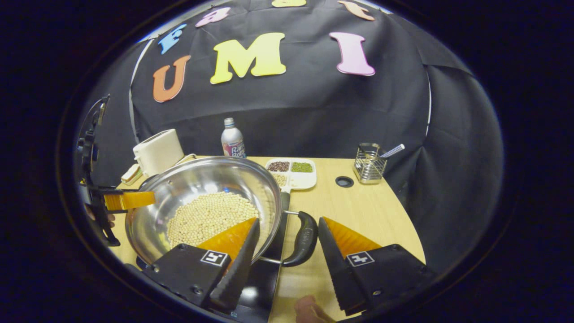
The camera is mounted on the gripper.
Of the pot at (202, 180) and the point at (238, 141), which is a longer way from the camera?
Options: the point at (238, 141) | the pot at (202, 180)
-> the point at (238, 141)
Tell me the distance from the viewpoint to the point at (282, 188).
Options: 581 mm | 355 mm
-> 355 mm
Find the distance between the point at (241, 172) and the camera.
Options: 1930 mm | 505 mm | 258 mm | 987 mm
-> 258 mm
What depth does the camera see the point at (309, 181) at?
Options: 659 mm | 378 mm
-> 378 mm
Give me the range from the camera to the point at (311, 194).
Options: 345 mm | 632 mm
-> 345 mm
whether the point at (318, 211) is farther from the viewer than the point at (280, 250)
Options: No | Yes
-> Yes
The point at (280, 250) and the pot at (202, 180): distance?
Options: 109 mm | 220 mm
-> 220 mm
